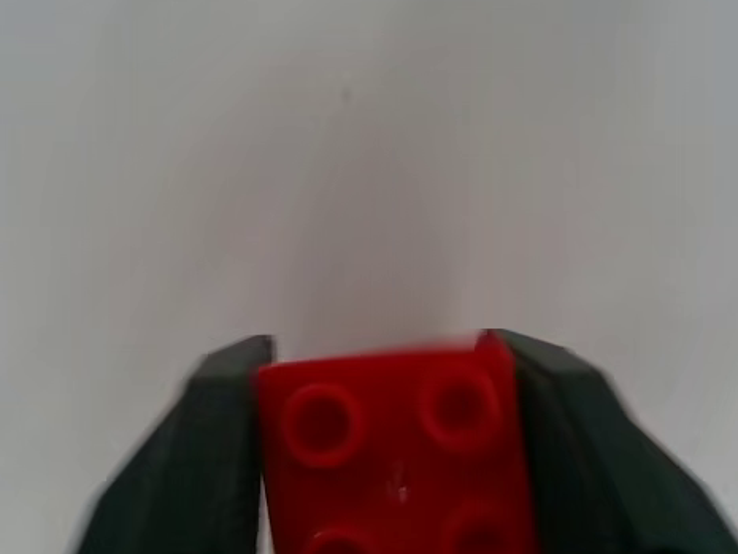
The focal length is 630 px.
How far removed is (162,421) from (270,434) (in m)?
0.01

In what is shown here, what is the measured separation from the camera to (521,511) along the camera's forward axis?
7.5cm

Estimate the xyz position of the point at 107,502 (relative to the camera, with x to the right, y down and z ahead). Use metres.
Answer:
(-0.027, 0.023, 0.062)

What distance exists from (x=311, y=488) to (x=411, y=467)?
0.01 metres

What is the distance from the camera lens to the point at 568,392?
0.07m

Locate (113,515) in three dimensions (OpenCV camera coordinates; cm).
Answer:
(-2.6, 2.4, 6.1)

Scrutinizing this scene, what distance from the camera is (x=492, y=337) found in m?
0.09

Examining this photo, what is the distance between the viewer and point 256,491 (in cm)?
7.5

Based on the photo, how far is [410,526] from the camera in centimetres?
7.4

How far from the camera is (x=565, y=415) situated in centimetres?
7.0

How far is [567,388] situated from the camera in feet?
0.24

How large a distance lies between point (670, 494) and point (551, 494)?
0.046 ft

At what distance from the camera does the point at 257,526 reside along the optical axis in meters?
0.08
